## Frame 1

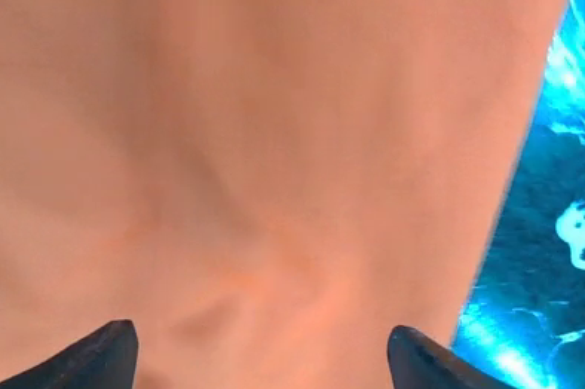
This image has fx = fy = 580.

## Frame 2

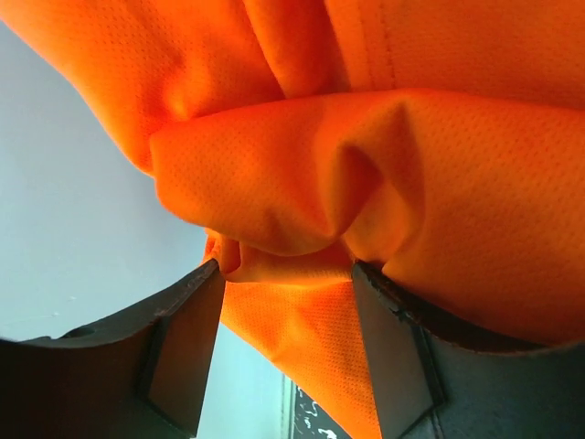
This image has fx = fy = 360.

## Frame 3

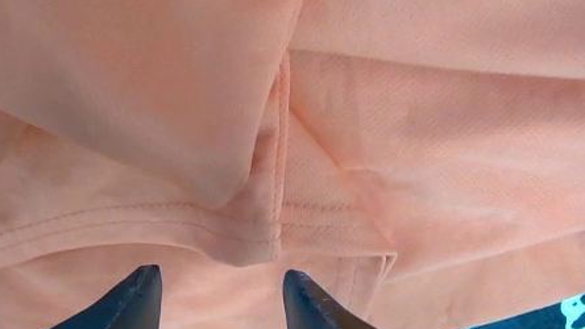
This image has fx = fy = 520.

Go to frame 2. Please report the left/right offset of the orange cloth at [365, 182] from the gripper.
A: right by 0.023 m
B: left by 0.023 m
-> A
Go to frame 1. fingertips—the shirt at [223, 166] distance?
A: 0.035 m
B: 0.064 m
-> B
